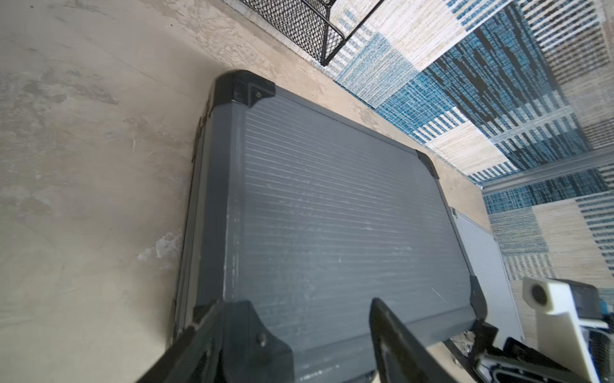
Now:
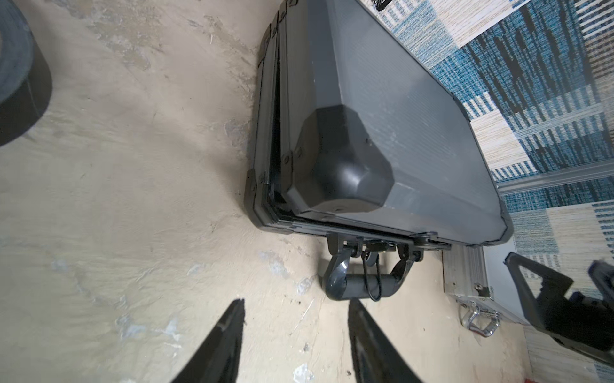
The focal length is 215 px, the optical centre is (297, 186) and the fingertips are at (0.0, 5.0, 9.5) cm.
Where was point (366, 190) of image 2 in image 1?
out of view
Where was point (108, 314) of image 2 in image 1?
out of view
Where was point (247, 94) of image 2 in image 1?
[182, 196]
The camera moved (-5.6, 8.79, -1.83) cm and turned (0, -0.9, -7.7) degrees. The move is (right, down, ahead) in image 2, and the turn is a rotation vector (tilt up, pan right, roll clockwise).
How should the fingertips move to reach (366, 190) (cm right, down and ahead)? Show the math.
Match in image 1: out of view, so can't triangulate
Estimated depth: about 11.4 cm
Right of the camera = (x - centre x) * depth / focal length = (366 - 297) * 11.4 / 215 = 3.7 cm
Down from the camera = (y - centre y) * depth / focal length = (190 - 186) * 11.4 / 215 = 0.2 cm
From the fingertips = (right, down, depth) - fingertips = (3.7, 0.2, 11.4) - (0.0, 5.0, 9.5) = (3.7, -4.8, 1.9) cm
If I closed now, would that point be between the fingertips? no
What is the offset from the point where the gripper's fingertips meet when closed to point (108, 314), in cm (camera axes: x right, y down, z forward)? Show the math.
Match in image 1: out of view, so can't triangulate
Estimated depth: about 13.5 cm
Right of the camera: about -11.9 cm
Down from the camera: about 7.6 cm
From the fingertips = (right, down, depth) - fingertips = (-11.9, 7.6, 13.5) - (0.0, 5.0, 9.5) = (-11.9, 2.6, 4.0) cm
If I closed now, would that point be between the fingertips? no
